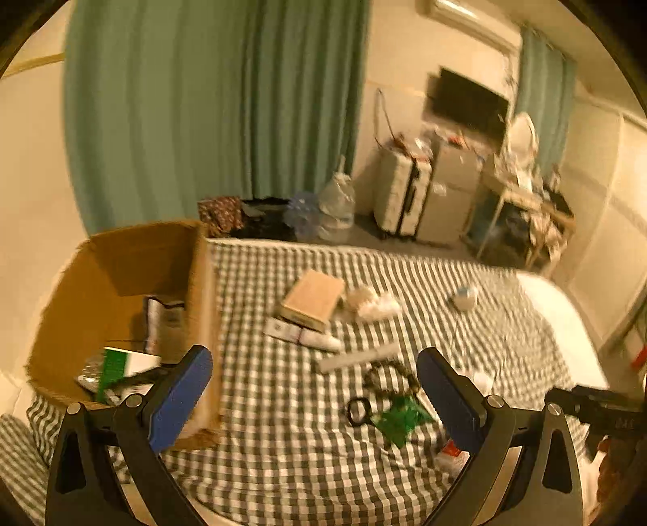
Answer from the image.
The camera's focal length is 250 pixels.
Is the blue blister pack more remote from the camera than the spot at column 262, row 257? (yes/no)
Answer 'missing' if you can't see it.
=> missing
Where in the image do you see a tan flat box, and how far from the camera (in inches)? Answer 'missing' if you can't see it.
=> column 311, row 300, 14.8 in
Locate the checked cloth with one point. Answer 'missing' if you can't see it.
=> column 259, row 405
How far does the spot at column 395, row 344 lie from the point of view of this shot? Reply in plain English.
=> Maybe 14.1 in.
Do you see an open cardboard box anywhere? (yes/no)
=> yes
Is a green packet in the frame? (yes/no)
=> yes
